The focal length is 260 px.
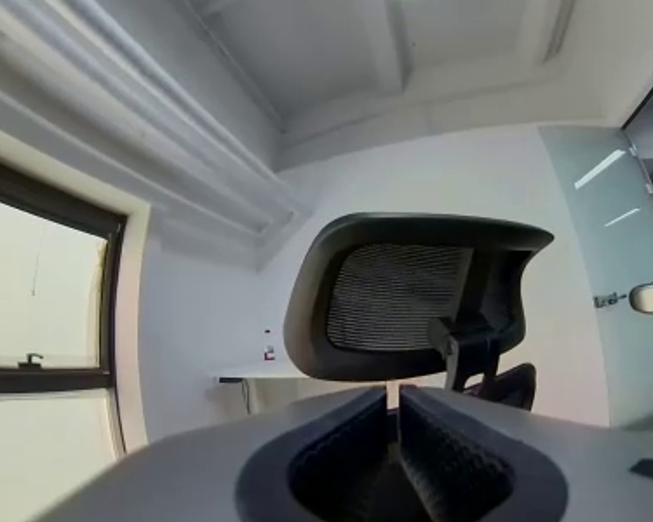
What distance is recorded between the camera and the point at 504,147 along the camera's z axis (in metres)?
1.623

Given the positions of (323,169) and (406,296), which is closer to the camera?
(406,296)

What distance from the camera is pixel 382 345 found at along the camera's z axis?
25.0 centimetres

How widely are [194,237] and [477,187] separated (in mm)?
1991

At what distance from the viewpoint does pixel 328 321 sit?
24.6 cm

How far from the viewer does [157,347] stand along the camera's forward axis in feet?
4.267

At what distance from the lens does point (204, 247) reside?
5.891 feet

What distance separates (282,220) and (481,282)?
210.7cm

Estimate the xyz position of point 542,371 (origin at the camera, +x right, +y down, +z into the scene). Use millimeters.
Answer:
(1304, 716, 1207)

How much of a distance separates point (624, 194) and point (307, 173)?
2624mm

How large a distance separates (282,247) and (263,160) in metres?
0.837

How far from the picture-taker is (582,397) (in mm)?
1038

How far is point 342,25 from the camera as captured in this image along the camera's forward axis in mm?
1705

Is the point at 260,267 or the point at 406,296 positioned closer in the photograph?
the point at 406,296

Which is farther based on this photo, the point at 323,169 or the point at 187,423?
the point at 323,169

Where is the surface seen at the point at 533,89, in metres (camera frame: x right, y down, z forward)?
(1.866, -1.679, 1.714)

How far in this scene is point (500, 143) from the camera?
5.387 ft
